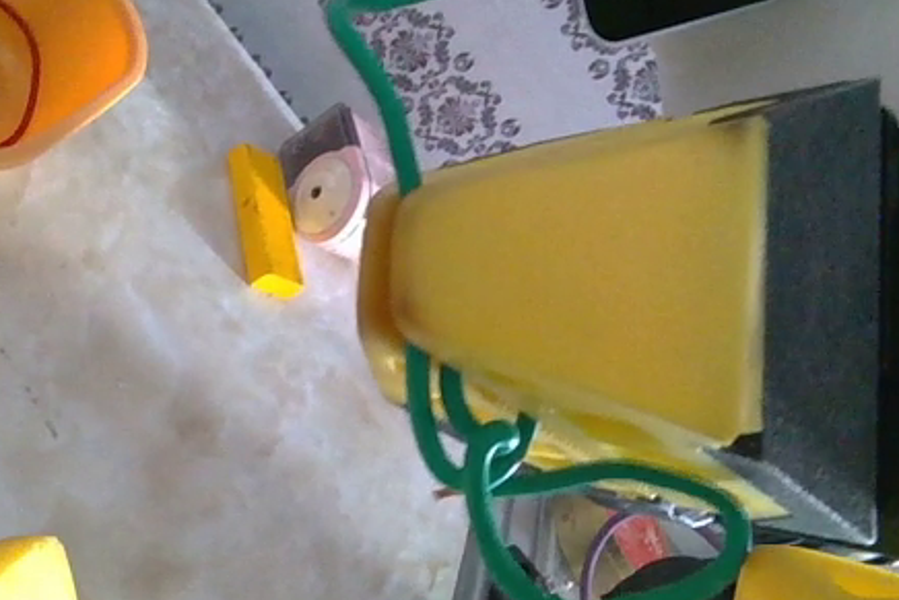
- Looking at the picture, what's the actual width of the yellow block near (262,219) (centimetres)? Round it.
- roughly 3 centimetres
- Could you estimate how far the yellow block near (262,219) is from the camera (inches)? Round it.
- roughly 17 inches
